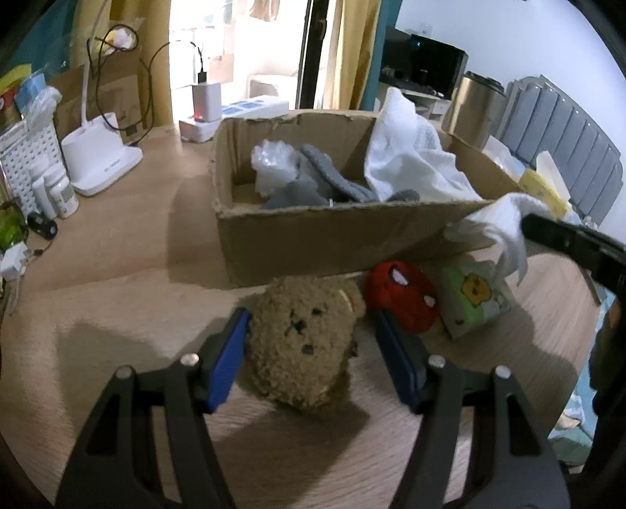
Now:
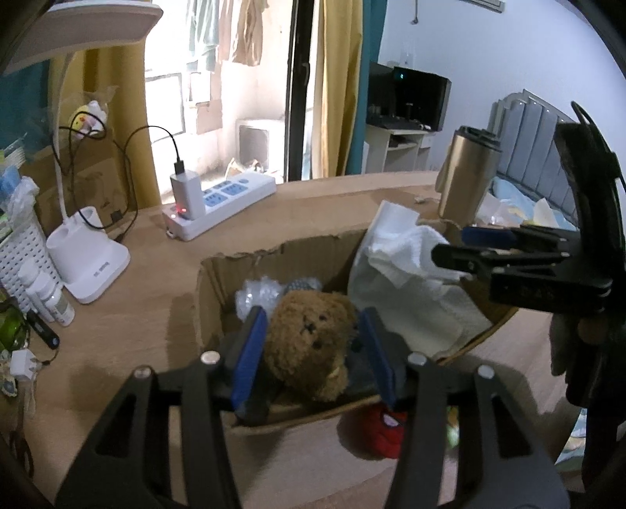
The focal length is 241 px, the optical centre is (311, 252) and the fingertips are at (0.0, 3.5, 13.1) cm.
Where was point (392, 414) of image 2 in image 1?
[402, 272]
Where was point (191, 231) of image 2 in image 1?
[206, 132]
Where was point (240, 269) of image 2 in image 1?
[258, 134]
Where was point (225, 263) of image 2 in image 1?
[245, 126]
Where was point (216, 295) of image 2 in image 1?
[230, 160]
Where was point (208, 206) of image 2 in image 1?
[224, 115]
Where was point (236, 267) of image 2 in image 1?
[255, 131]
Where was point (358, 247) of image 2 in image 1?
[369, 132]
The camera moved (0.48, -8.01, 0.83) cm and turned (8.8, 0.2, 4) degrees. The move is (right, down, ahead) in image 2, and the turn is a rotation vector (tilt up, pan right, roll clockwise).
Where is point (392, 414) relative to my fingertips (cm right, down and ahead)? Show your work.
Same point in image 1: (402, 272)
Lens distortion: too large to triangulate
Estimated depth ≈ 12.8 cm
Right of the camera ≈ 5.5 cm
Down from the camera ≈ 10.9 cm
From the fingertips = (right, down, depth) - fingertips = (5.5, 10.9, 12.8) - (0.0, 3.5, 13.1) = (5.5, 7.4, -0.3) cm
Between the fingers? no
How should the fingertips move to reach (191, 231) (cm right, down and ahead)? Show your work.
Same point in image 1: (206, 132)
Lens distortion: too large to triangulate
Estimated depth ≈ 28.7 cm
Right of the camera ≈ -15.8 cm
Down from the camera ≈ -2.7 cm
From the fingertips = (right, down, depth) - fingertips = (-15.8, -2.7, 28.7) - (0.0, 3.5, 13.1) = (-15.8, -6.2, 15.6) cm
Between the fingers? no
